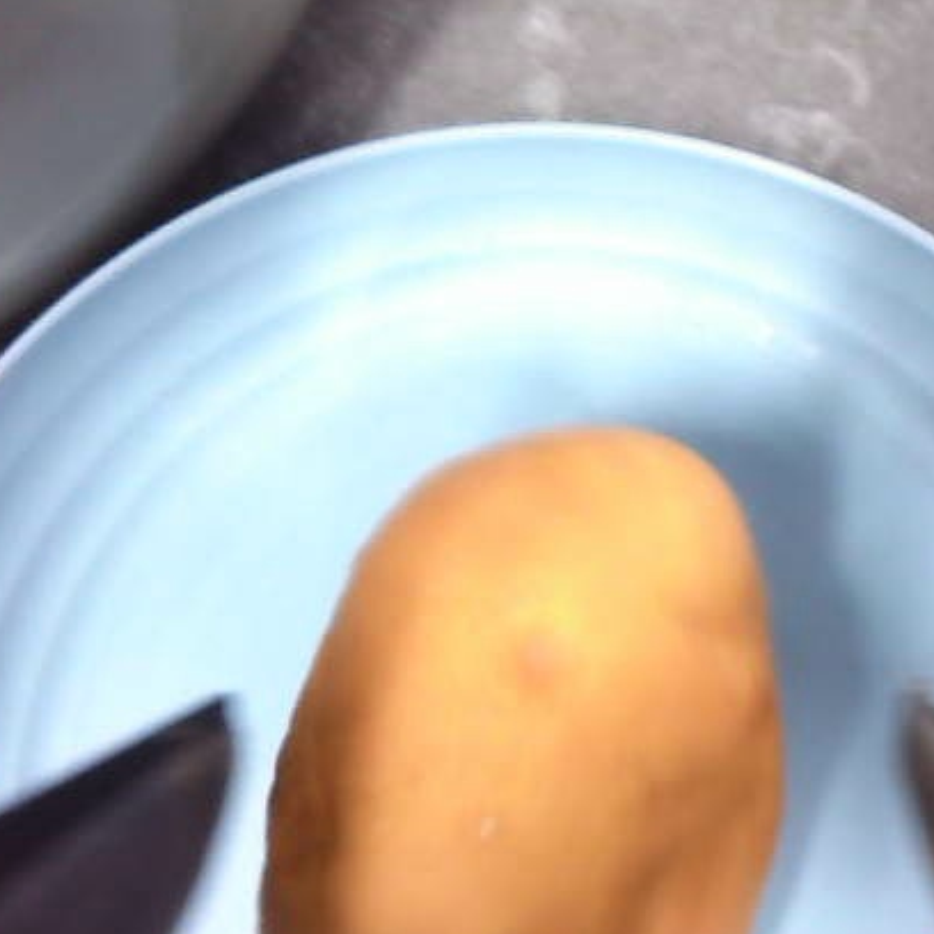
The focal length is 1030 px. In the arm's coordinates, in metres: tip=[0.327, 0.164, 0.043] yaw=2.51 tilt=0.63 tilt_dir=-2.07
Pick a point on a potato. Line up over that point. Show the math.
Potato: pixel (525, 800)
Where the gripper would land: (571, 720)
Error right in the image ≈ -0.002 m
Error up in the image ≈ -0.009 m
Image right, in the arm's axes = (cos(yaw), sin(yaw)) = (cos(2.51), sin(2.51)) = (-0.807, 0.590)
Image up, in the arm's axes = (-sin(yaw), cos(yaw)) = (-0.590, -0.807)
Move = error right × image right + error up × image up = -0.002 × (-0.807, 0.590) + (-0.009) × (-0.590, -0.807) = (0.007, 0.006) m
New position = tip + move = (0.327, 0.164) + (0.007, 0.006) = (0.334, 0.170) m
Length of the move = √(0.007² + 0.006²) = 0.009 m
Lined up to begin with (within 0.02 m)? 0.009 < 0.02, so yes
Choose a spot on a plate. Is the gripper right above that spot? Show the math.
Plate: pixel (129, 525)
Where the gripper would land: (571, 720)
Error right in the image ≈ -0.075 m
Error up in the image ≈ 0.033 m
Image right, in the arm's axes = (cos(yaw), sin(yaw)) = (cos(2.51), sin(2.51)) = (-0.807, 0.590)
Image up, in the arm's axes = (-sin(yaw), cos(yaw)) = (-0.590, -0.807)
Move = error right × image right + error up × image up = -0.075 × (-0.807, 0.590) + 0.033 × (-0.590, -0.807) = (0.041, -0.071) m
New position = tip + move = (0.327, 0.164) + (0.041, -0.071) = (0.368, 0.093) m
Length of the move = √(0.041² + (-0.071)²) = 0.082 m
Lined up (within 0.02 m)? 0.082 ≥ 0.02, so no
